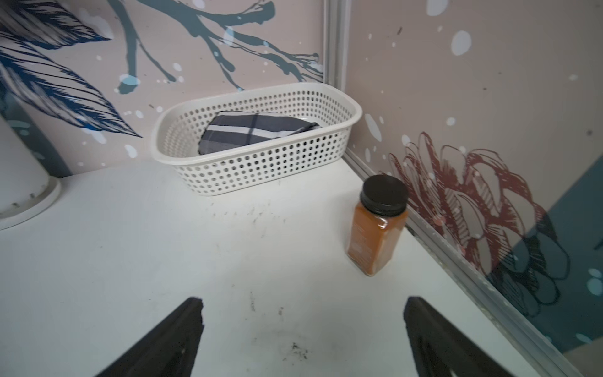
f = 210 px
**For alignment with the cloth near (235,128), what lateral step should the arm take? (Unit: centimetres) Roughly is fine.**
left by 13

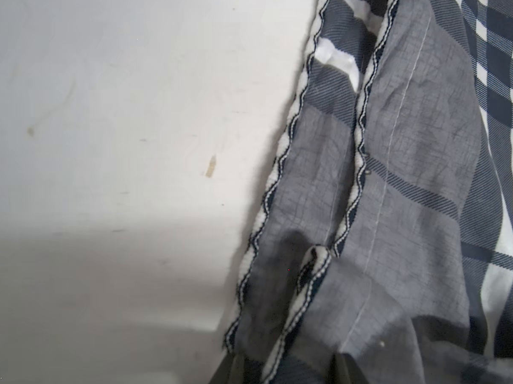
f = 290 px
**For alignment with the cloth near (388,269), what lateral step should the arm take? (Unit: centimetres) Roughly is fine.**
right by 4

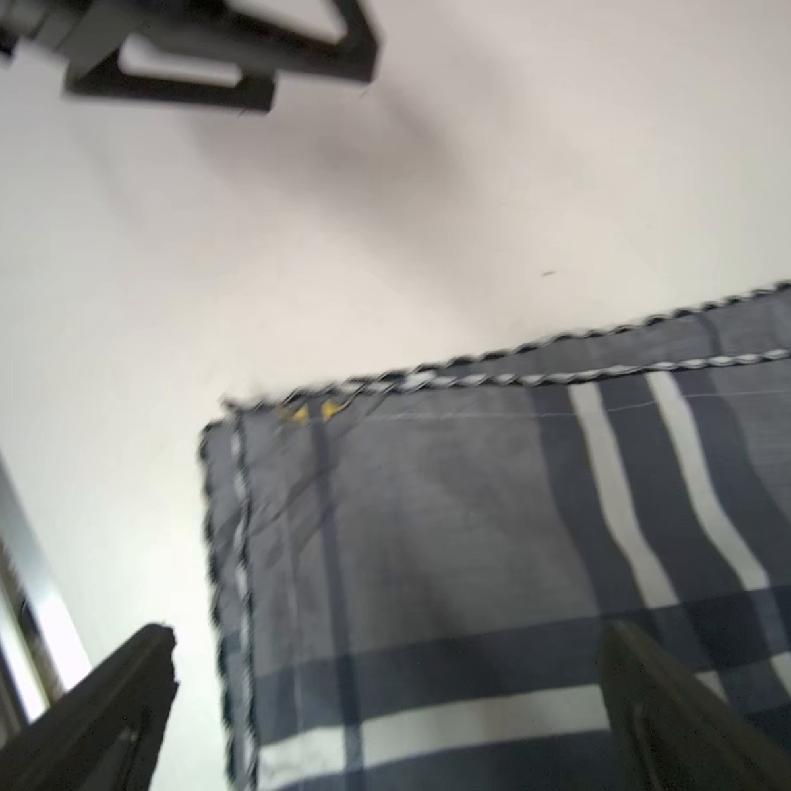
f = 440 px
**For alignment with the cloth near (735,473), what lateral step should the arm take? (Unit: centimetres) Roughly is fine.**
right by 17

